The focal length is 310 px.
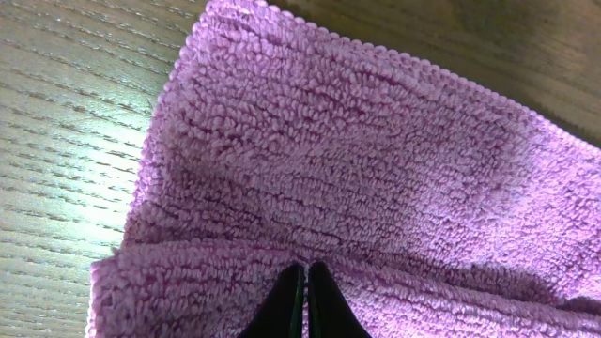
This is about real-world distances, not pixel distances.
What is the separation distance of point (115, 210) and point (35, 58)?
0.129ft

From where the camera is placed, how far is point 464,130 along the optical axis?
8.8cm

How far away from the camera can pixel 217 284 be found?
0.085 metres

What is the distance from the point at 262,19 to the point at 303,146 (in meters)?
0.031

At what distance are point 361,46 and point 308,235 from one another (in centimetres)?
5.3

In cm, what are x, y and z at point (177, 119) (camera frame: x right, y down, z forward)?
(-3.0, -1.2, 7.2)

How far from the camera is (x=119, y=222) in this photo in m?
0.082

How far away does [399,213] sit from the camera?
9.4 centimetres

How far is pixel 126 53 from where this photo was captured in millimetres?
68

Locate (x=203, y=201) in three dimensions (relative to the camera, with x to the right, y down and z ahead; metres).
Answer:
(-0.026, 0.008, 0.080)

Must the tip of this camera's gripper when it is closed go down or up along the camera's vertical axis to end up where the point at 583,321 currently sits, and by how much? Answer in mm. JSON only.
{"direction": "down", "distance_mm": 29}

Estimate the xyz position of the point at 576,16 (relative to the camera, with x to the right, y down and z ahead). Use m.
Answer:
(0.075, -0.042, 0.083)

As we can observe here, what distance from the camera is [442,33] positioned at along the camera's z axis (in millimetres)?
79

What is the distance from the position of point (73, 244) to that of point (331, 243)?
0.238ft

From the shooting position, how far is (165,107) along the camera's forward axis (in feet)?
0.236

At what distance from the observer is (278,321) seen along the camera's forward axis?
0.194 feet

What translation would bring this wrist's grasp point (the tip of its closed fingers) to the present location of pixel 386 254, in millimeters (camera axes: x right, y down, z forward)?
(28, -6, 3)

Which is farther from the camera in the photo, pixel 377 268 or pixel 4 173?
pixel 377 268

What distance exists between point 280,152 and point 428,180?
46 millimetres

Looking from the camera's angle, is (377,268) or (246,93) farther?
(377,268)

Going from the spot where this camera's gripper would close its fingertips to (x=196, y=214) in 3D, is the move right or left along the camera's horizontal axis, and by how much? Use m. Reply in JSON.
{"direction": "left", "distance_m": 0.027}

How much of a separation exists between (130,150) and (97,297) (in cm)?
4.0

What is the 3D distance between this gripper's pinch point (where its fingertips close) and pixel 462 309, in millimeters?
60

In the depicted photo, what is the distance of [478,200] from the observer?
0.320 feet
